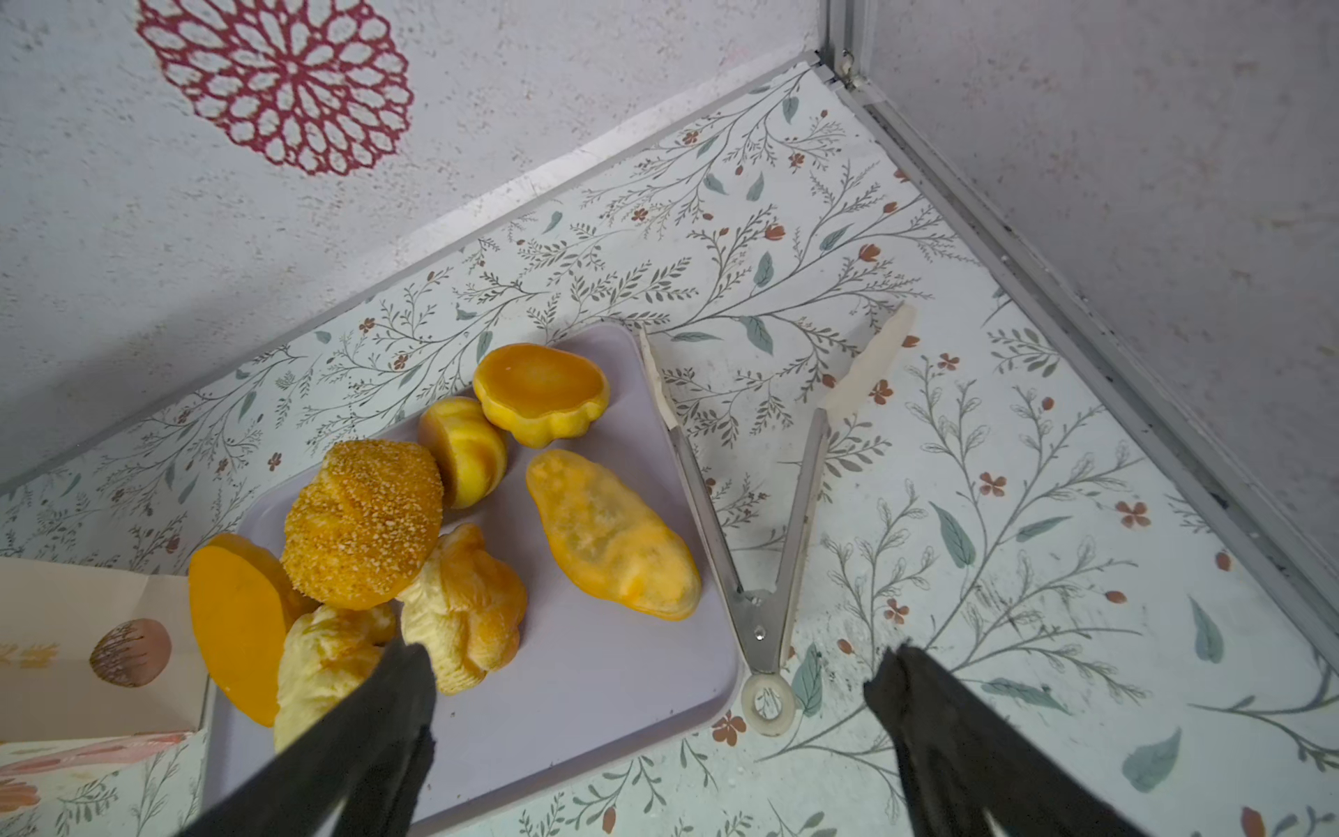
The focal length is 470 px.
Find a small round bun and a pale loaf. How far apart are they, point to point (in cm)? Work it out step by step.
Small round bun: at (464, 452), depth: about 29.9 cm
Pale loaf: at (326, 667), depth: about 27.9 cm
Offset across the image: about 13.9 cm
Depth offset = 29.9 - 27.9 = 2.0 cm
Straight-line distance = sqrt(offset across the image^2 + depth offset^2) = sqrt(13.9^2 + 2.0^2) = 14.0 cm
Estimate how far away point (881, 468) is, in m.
0.28
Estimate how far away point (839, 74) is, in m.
0.47
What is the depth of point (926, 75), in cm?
40.3
